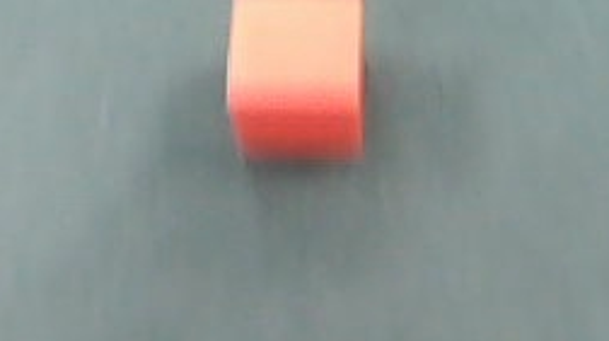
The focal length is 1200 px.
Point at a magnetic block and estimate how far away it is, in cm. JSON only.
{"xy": [296, 25], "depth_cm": 31.9}
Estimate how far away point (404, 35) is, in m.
0.353
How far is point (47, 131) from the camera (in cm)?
34.5
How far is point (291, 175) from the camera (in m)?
0.333
